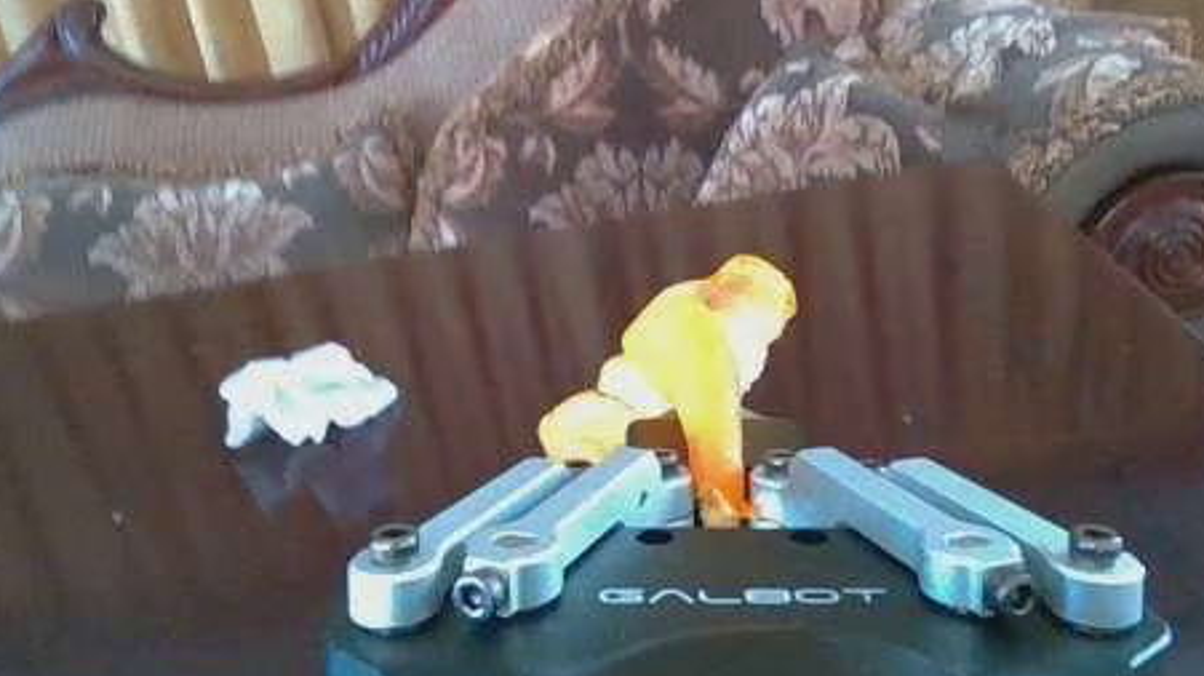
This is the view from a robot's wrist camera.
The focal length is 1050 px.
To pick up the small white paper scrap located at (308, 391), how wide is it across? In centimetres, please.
Around 3.9 centimetres across.

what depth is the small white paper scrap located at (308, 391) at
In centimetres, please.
Roughly 44.6 centimetres.

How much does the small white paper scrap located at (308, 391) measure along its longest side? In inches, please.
Approximately 2.7 inches.

